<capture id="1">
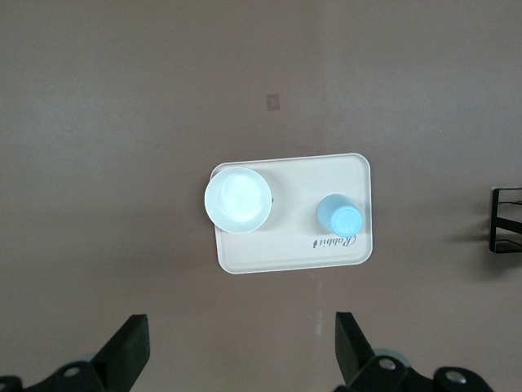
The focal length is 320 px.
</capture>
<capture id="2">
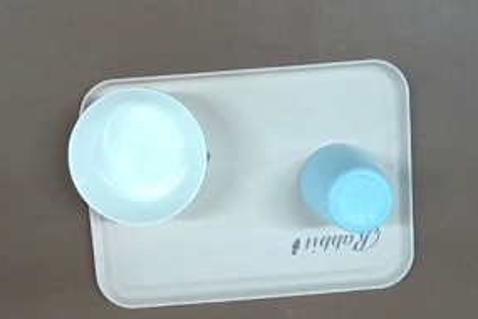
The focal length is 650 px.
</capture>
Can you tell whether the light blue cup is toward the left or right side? right
